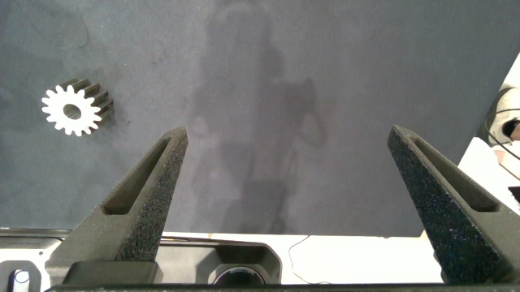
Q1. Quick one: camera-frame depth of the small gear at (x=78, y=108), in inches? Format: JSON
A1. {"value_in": 10.1}

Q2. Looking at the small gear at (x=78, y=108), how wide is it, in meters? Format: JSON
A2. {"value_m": 0.057}

